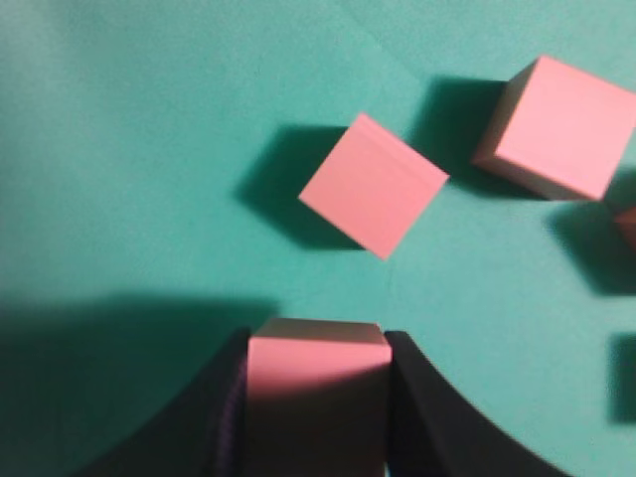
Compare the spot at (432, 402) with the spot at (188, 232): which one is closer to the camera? the spot at (432, 402)
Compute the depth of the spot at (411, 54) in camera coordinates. about 6.6 inches
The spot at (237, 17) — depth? about 6.8 inches
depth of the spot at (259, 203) about 6.6 inches
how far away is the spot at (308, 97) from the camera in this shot about 6.7 inches
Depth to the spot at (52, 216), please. about 6.8 inches
